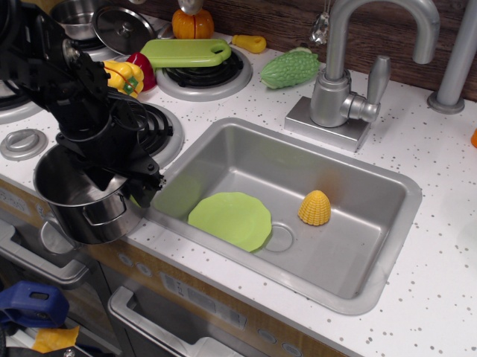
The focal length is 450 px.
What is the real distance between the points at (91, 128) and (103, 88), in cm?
3.1
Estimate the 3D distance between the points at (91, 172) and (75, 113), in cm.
10.3
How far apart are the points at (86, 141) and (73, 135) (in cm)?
1.1
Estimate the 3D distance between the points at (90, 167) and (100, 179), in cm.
2.4
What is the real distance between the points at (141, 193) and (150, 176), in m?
0.02
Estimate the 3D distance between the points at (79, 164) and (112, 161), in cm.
4.7
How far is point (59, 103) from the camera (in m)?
0.31
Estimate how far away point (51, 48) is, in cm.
26.3
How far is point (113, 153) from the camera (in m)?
0.37
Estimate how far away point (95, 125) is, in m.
0.34
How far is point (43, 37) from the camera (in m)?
0.26
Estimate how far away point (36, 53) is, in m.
0.26
